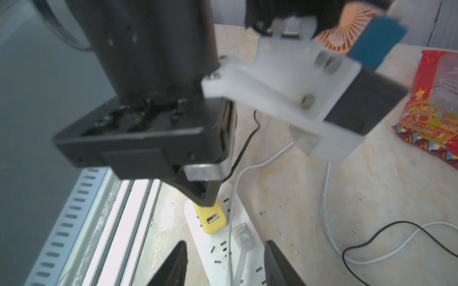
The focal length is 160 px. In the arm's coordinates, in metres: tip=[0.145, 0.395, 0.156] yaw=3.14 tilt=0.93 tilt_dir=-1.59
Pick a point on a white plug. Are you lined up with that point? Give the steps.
White plug: at (244, 234)
Where the gripper would land if lowered vertically: (224, 238)
Gap right in the image ≈ 0.026 m
Gap up in the image ≈ 0.005 m
Image right, in the arm's axes = (cos(yaw), sin(yaw)) = (cos(3.14), sin(3.14)) = (-1.000, 0.002)
Image up, in the arm's axes = (-sin(yaw), cos(yaw)) = (-0.002, -1.000)
Move = gap right * image right + gap up * image up = 0.026 * (-1.000, 0.002) + 0.005 * (-0.002, -1.000) = (-0.026, -0.005) m
Target = tip + move = (0.145, 0.395) + (-0.026, -0.005) = (0.119, 0.390) m
Length of the move = sqrt((-0.026)^2 + (-0.005)^2) = 0.026 m
Lined up (within 0.02 m)? 0.026 >= 0.02, so no
